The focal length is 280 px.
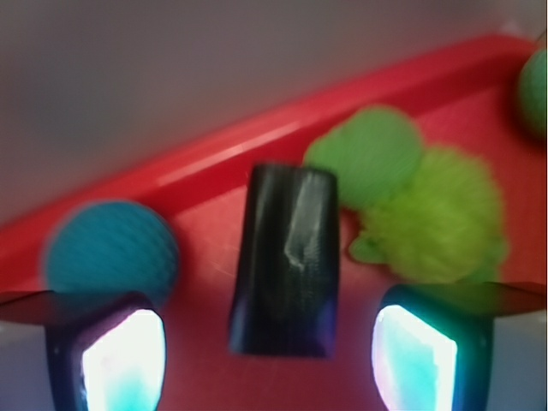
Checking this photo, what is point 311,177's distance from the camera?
85mm

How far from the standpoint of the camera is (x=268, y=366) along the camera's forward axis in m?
0.106

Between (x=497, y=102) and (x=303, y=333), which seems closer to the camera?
(x=303, y=333)

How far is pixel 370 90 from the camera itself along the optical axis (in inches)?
4.35

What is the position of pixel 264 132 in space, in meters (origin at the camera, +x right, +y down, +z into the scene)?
(0.001, -0.030, 0.109)

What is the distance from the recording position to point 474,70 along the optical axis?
113 millimetres

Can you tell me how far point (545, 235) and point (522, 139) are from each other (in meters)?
0.044

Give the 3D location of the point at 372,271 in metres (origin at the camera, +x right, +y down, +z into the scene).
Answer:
(0.044, 0.024, 0.109)

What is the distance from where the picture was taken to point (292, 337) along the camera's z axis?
80 millimetres

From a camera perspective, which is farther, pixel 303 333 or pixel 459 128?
pixel 459 128

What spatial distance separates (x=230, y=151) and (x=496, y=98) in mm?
125

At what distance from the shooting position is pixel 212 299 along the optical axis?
11.0 centimetres

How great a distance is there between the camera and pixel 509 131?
11.7cm

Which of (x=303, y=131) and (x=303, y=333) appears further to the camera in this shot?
(x=303, y=131)

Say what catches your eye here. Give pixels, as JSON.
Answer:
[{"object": "small matte black rectangular box", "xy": [287, 261]}]

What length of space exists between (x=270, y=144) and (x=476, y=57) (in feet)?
0.319

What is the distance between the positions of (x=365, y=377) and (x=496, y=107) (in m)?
0.131

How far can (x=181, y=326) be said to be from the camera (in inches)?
4.29
